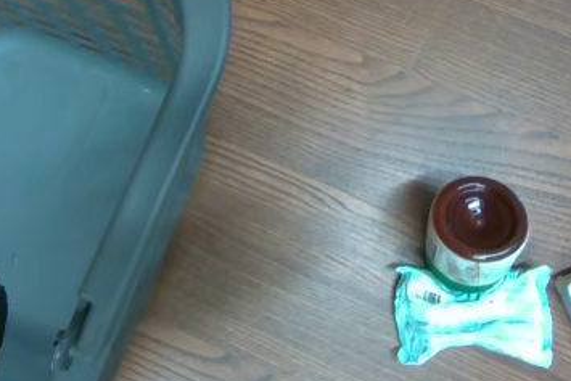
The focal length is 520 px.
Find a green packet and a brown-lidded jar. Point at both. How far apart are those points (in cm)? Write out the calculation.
Green packet: pixel (496, 319), depth ≈ 40.9 cm
Brown-lidded jar: pixel (478, 232), depth ≈ 36.1 cm
Gap across the image ≈ 8.6 cm
Depth gap = 40.9 − 36.1 = 4.8 cm
Total distance = √(gap across the image² + depth gap²) = √(8.6² + 4.8²) = 9.8 cm
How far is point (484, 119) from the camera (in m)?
0.47
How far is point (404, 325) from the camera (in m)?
0.42
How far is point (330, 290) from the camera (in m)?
0.44
